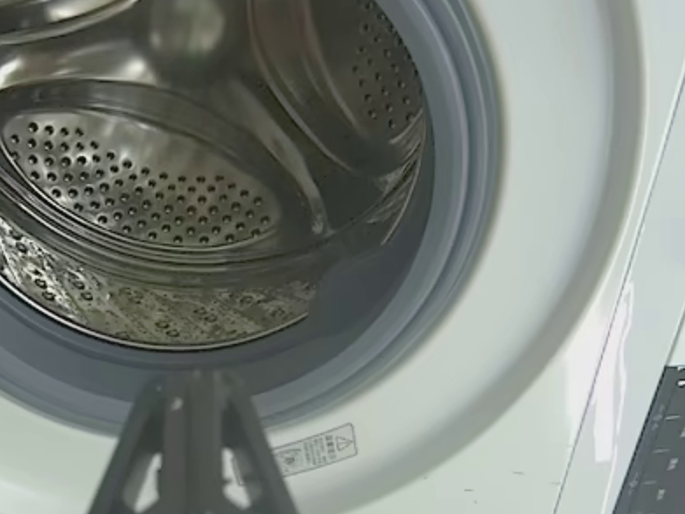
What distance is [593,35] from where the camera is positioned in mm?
452

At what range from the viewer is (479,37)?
0.454 metres

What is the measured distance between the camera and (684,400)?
0.556m

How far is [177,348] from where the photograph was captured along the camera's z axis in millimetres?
560

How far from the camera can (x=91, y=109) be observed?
0.829 m

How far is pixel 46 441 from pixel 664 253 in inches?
15.19

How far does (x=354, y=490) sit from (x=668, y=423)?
0.198 meters

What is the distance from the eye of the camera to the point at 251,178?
0.852 metres

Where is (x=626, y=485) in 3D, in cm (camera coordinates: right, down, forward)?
(18.1, 14.9, 57.9)

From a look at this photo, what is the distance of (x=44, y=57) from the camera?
2.642ft

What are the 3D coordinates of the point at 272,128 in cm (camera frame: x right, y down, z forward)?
(-7.0, -12.0, 84.0)

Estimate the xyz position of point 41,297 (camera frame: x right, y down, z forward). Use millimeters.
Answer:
(-196, 26, 541)

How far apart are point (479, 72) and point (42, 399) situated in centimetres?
31.9

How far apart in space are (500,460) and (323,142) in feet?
1.264

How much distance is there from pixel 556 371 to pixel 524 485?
0.089 metres

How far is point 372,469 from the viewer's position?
0.566 meters

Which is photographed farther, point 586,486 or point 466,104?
point 586,486

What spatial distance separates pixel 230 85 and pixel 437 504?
450 millimetres

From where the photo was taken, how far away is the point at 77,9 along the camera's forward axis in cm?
78.3
